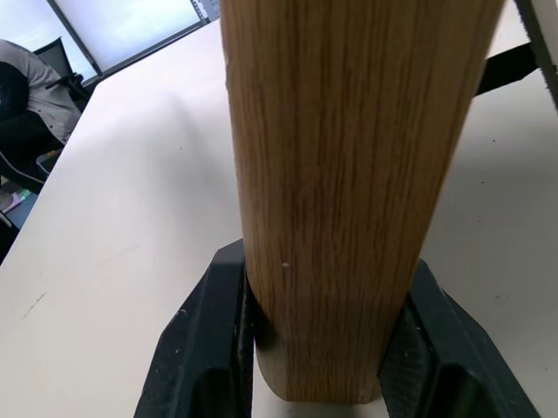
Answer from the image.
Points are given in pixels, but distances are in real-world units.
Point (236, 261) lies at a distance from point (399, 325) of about 3.1 centimeters.
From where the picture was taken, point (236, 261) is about 7.3 centimeters away.
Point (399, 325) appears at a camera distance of 6.7 centimeters.
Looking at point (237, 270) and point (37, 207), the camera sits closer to point (237, 270).
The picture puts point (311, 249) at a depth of 5.8 centimeters.
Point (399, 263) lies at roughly 5.9 centimeters from the camera.
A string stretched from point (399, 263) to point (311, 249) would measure 1.4 centimeters.
